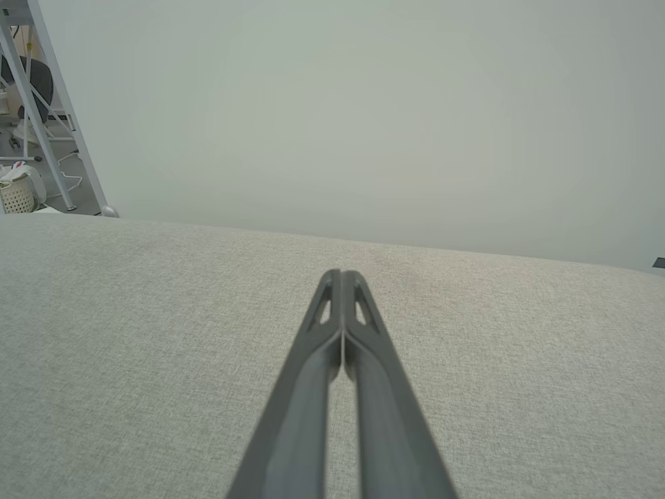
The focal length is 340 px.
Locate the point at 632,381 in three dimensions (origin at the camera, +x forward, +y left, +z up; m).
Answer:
(0.252, -0.226, -0.100)

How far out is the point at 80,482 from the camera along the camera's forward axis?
18.4cm

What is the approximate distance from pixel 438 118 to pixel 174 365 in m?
0.45

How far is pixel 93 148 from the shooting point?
68.5 cm

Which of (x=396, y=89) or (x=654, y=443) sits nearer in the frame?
(x=654, y=443)

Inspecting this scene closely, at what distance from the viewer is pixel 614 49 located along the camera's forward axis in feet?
1.31

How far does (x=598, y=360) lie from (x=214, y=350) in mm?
302

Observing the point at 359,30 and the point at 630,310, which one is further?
the point at 359,30

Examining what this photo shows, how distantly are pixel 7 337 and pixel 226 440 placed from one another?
219 millimetres

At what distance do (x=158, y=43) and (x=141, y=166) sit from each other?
0.24m

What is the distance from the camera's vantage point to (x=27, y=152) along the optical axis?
1741 millimetres

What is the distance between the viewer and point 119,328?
27.9 cm

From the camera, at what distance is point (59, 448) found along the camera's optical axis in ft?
0.65

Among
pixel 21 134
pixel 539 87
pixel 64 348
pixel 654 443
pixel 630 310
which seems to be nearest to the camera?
pixel 654 443

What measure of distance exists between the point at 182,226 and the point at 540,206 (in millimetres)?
522

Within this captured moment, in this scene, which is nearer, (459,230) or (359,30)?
(359,30)

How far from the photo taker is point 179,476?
7.40 inches

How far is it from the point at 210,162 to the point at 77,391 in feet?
1.57

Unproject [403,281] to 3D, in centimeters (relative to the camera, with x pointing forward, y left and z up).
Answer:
(34.5, -7.1, -3.2)

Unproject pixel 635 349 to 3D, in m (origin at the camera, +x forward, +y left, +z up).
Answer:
(0.279, -0.254, -0.084)

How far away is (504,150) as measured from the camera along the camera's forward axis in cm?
49.1

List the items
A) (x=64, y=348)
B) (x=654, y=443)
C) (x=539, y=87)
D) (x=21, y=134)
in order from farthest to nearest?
(x=21, y=134) → (x=539, y=87) → (x=64, y=348) → (x=654, y=443)

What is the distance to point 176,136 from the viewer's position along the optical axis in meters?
0.62
